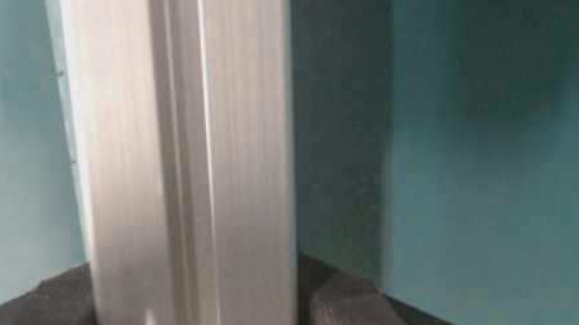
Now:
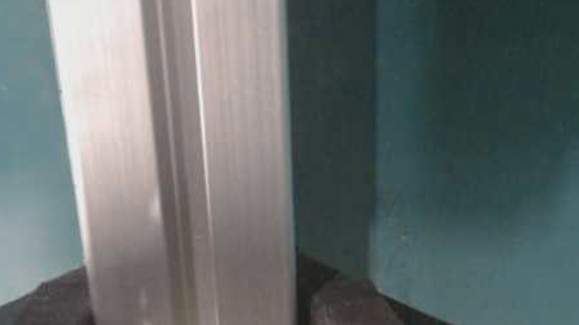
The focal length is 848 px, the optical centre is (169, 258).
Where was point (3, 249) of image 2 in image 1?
[16, 218]
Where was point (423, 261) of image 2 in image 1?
[395, 228]
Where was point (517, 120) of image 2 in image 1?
[478, 100]
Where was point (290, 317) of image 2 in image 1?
moved
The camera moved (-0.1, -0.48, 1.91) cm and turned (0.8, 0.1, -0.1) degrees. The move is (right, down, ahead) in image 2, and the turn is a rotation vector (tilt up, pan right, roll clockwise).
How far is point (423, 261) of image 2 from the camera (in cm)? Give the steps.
Match in image 1: (395, 228)
Lens distortion: small
Corrected for the turn = (395, 228) rotated by (-0.8, -0.1, 0.1) degrees = (393, 240)
Disparity in x = 393 - 423 = -30 px
Pixels from centre = 393 - 169 = 224 px
Depth = (focal length · move right - pixels from centre · move ahead) / disparity = (848 · (-0.1) - 224 · 1.91) / (-30) = (-84.8 - 427.84) / (-30) = -512.64 / (-30) = 17.1 cm
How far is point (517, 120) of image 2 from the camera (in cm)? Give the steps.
Match in image 1: (478, 100)
Lens distortion: small
Corrected for the turn = (478, 100) rotated by (-0.8, -0.1, 0.1) degrees = (476, 113)
Disparity in x = 476 - 517 = -41 px
Pixels from centre = 476 - 169 = 307 px
Depth = (focal length · move right - pixels from centre · move ahead) / disparity = (848 · (-0.1) - 307 · 1.91) / (-41) = (-84.8 - 586.37) / (-41) = -671.17 / (-41) = 16.4 cm
